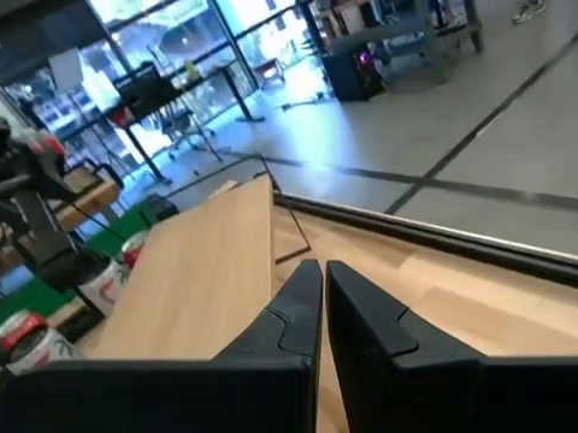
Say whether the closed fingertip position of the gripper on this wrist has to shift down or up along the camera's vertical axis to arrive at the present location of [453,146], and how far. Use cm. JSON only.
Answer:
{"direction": "up", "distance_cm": 40.6}

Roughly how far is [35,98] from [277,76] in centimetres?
169.8

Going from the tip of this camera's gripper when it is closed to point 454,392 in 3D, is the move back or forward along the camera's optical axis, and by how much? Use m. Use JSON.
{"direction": "back", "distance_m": 0.069}

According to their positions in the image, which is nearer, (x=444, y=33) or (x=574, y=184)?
(x=574, y=184)

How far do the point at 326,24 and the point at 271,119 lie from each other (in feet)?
3.523

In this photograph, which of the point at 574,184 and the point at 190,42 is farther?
the point at 190,42

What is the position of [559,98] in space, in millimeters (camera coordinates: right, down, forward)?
(1458, -640, 2070)

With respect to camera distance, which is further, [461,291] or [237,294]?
[461,291]

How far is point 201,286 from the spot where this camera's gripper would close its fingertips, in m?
0.278

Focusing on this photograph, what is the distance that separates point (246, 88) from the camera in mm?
2924

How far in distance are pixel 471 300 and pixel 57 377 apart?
0.428 meters

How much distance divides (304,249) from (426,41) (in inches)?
110.13

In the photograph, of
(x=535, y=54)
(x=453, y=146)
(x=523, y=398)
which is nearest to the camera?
(x=523, y=398)

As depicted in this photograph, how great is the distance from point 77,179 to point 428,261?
1.232 metres

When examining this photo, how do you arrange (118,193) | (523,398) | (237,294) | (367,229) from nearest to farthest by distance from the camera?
(523,398)
(237,294)
(367,229)
(118,193)

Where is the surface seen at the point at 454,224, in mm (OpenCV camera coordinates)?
(714, 33, 1680)

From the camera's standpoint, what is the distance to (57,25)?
106.38 inches

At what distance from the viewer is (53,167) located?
1.695 feet

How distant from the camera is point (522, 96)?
7.362 feet

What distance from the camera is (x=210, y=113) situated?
3028mm

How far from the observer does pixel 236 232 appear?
16.51 inches

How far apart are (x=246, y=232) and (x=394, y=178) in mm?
1838

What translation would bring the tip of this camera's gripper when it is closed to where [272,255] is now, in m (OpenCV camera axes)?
(-0.026, 0.019, 0.256)

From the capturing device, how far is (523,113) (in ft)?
6.911

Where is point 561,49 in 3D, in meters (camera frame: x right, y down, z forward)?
(1.761, -1.076, 2.471)

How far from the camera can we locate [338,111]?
10.730 feet

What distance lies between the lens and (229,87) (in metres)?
2.875
